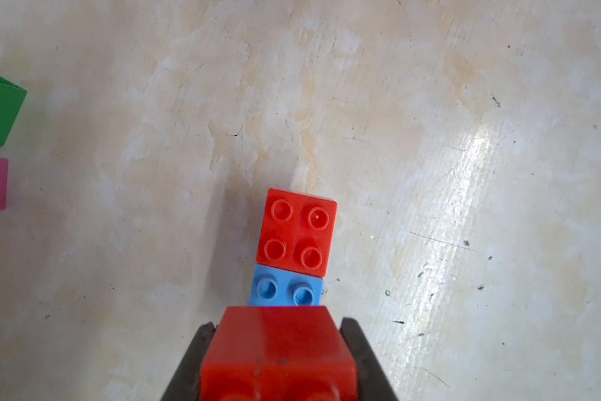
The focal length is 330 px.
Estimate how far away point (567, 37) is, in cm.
19.9
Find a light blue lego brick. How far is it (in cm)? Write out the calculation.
Position in the image: (279, 287)
Edges: (251, 284), (321, 297)
Apparent span = √((321 − 251)² + (297 − 284)²) = 71 px
True span ≈ 3.1 cm
Distance from the camera = focal length × true span / apparent span = 330 × 3.1 / 71 = 14.4 cm
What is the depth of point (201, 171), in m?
0.212
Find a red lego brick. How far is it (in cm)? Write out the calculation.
Position in the image: (279, 368)
Edges: (200, 386), (356, 386)
Apparent span = 356 − 200 = 156 px
True span ≈ 3.1 cm
Distance from the camera = focal length × true span / apparent span = 330 × 3.1 / 156 = 6.6 cm
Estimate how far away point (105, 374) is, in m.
0.213
